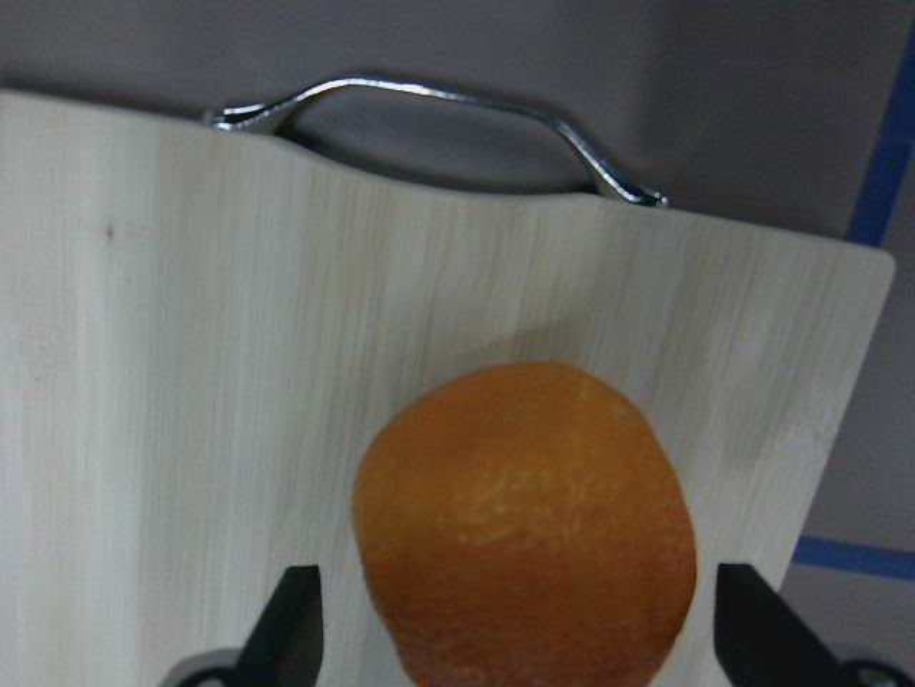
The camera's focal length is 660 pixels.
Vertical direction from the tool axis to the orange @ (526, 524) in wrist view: up
